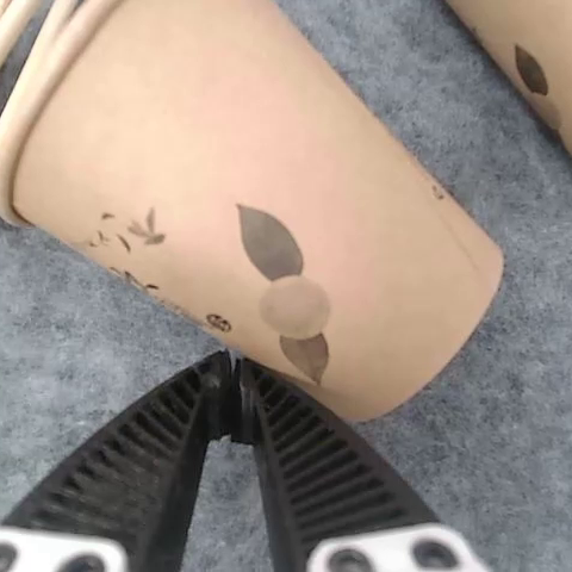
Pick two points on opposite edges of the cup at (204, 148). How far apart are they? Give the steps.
Real span ≈ 9.7 cm
Edges: (47, 57), (485, 311)
Span in pixels = √((485 − 47)² + (311 − 57)²) = 506 px
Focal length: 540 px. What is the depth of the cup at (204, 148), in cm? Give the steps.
Distance = focal length × real span ÷ span in pixels = 540 × 9.7 ÷ 506 = 10.4 cm
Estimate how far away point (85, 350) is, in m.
0.143
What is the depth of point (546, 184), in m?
0.171
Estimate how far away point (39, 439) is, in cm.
13.8
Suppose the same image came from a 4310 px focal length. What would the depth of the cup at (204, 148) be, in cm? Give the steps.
Distance = focal length × real span ÷ span in pixels = 4310 × 9.7 ÷ 506 = 82.6 cm
